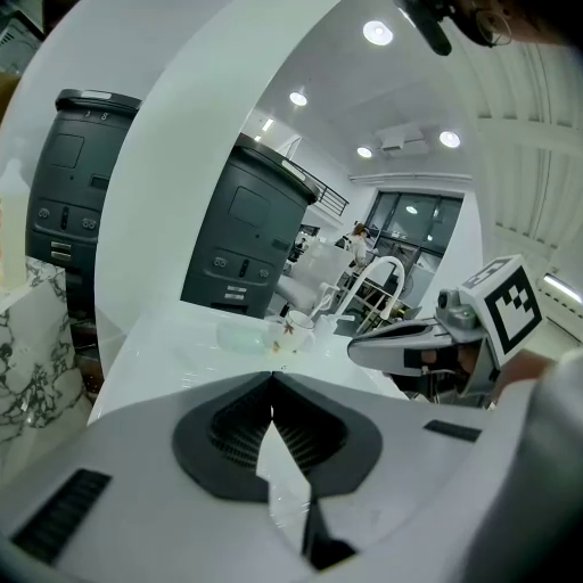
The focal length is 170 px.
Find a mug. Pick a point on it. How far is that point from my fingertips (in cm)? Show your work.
Where the fingertips would meet: at (280, 368), depth ≈ 11.0 cm
Mug: at (289, 335), depth ≈ 41.3 cm
Ahead = object depth - fingertip depth = 41.3 - 11.0 = 30.3 cm
Right of the fingertips ≈ 4.5 cm
Down from the fingertips ≈ 6.0 cm
Total distance = √(ahead² + right² + down²) = √(30.3² + 4.5² + 6.0²) = 31.2 cm
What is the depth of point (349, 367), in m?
0.489
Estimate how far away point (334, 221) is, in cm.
652.4
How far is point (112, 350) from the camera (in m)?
0.373
